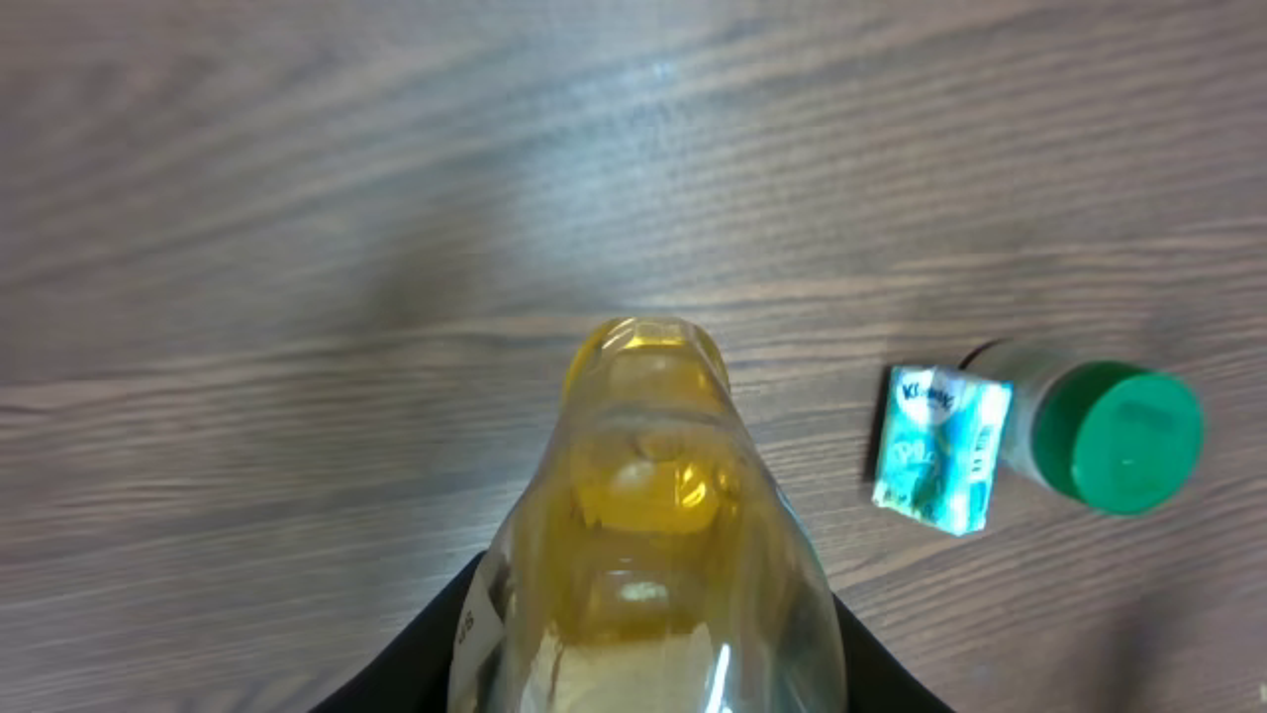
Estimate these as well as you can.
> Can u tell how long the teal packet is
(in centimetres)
Roughly 7.7 cm.
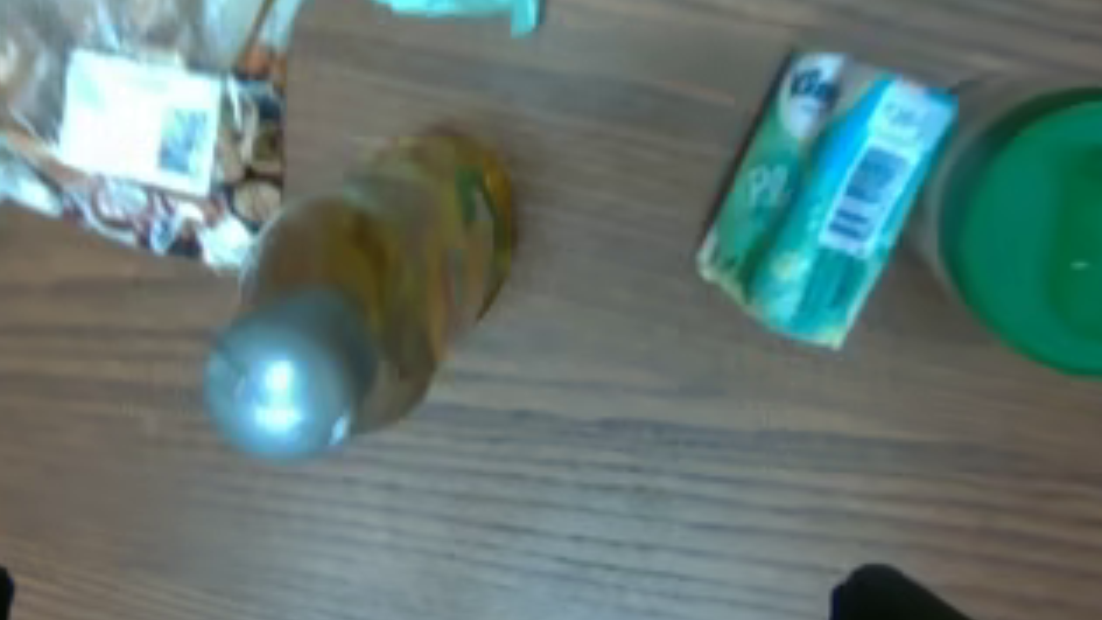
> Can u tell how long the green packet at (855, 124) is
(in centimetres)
Roughly 7.1 cm.
